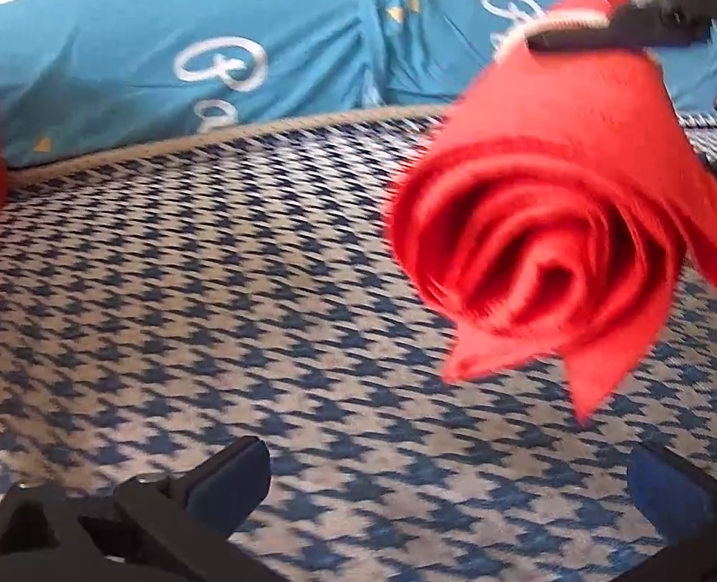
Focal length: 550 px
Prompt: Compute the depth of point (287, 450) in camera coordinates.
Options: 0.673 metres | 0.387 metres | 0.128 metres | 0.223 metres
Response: 0.223 metres

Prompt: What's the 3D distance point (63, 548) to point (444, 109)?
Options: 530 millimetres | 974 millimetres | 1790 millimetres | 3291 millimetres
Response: 530 millimetres

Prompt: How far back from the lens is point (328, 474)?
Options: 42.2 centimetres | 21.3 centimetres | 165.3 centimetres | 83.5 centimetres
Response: 21.3 centimetres

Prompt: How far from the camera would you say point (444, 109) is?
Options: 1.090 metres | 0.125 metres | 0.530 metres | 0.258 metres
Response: 0.530 metres

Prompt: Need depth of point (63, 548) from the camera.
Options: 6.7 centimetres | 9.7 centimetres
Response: 6.7 centimetres

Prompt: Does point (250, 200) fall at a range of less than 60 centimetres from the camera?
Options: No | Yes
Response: Yes

